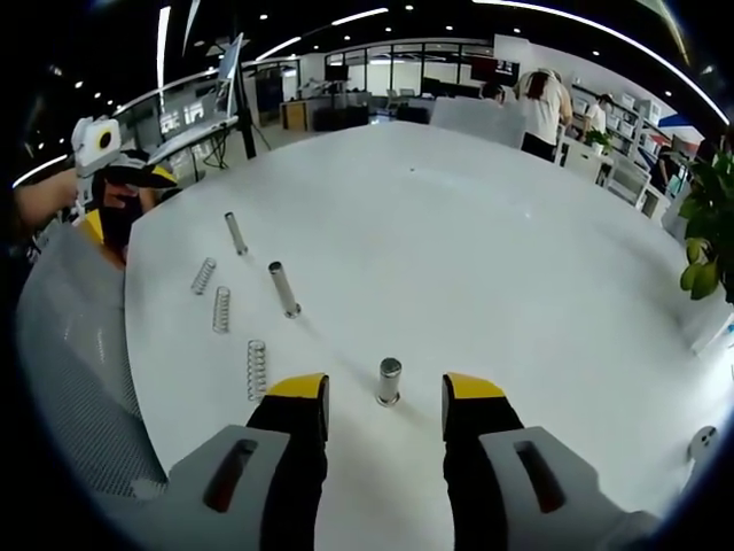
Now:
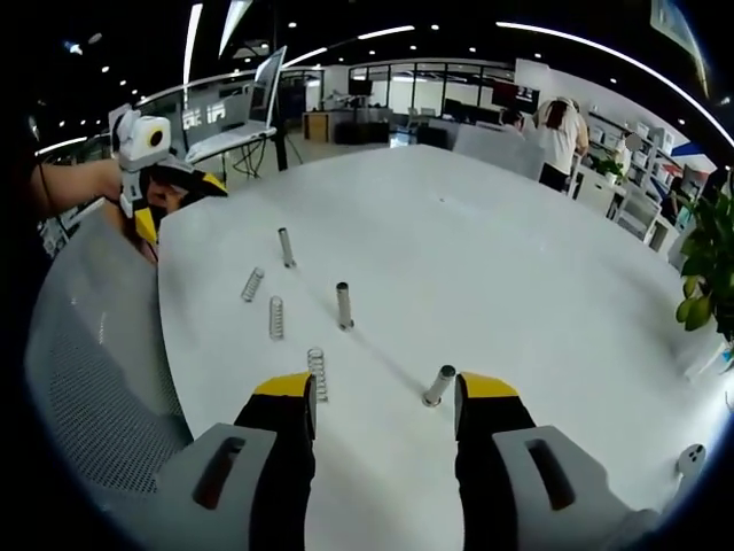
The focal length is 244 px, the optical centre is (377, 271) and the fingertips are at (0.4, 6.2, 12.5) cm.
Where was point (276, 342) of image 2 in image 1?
[222, 335]
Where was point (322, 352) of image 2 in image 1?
[264, 344]
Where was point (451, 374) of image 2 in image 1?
[396, 369]
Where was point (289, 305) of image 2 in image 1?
[237, 295]
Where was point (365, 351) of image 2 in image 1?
[313, 341]
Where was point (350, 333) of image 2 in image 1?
[297, 321]
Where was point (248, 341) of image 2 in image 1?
[195, 336]
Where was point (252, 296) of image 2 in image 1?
[203, 288]
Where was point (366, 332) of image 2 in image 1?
[313, 318]
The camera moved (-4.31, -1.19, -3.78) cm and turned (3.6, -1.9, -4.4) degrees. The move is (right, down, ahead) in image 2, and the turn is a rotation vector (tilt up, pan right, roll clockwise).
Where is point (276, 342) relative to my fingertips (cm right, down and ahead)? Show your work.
In image 1: (222, 335)
Lens distortion: too large to triangulate
Depth ~ 23.4 cm
Right of the camera ~ -10.6 cm
Down from the camera ~ 7.6 cm
Offset = (right, down, depth) - fingertips = (-10.6, 7.6, 23.4) - (0.4, 6.2, 12.5) = (-11.0, 1.4, 10.9) cm
Between the fingers? no
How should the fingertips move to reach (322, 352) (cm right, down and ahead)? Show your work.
In image 1: (264, 344)
Lens distortion: too large to triangulate
Depth ~ 22.9 cm
Right of the camera ~ -5.4 cm
Down from the camera ~ 8.2 cm
Offset = (right, down, depth) - fingertips = (-5.4, 8.2, 22.9) - (0.4, 6.2, 12.5) = (-5.8, 2.0, 10.4) cm
Between the fingers? no
